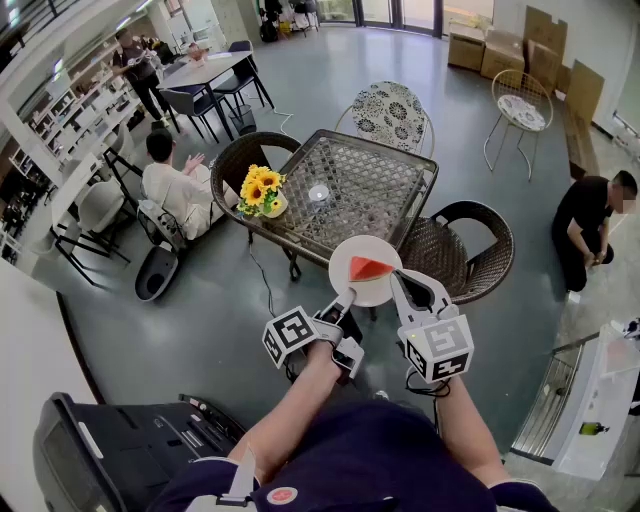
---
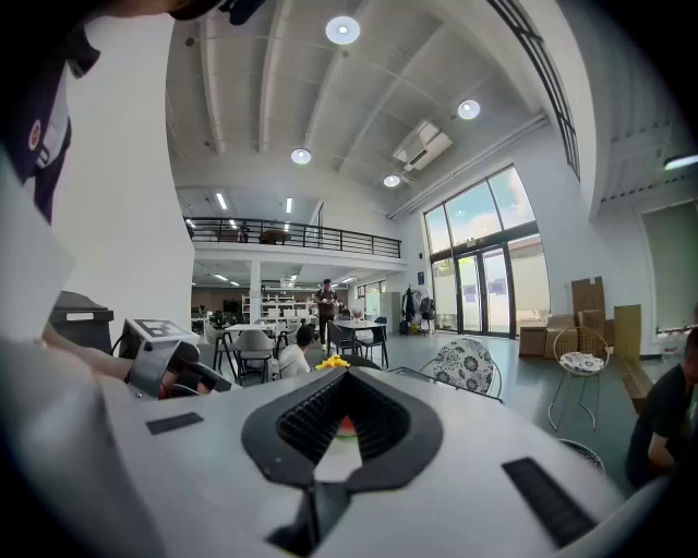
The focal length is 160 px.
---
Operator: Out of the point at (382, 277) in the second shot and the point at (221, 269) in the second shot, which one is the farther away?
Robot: The point at (382, 277) in the second shot
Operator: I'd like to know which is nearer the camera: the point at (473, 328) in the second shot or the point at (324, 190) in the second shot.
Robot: The point at (473, 328) in the second shot
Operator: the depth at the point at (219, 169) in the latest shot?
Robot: 11.2 ft
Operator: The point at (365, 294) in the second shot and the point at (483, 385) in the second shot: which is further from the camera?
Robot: The point at (365, 294) in the second shot
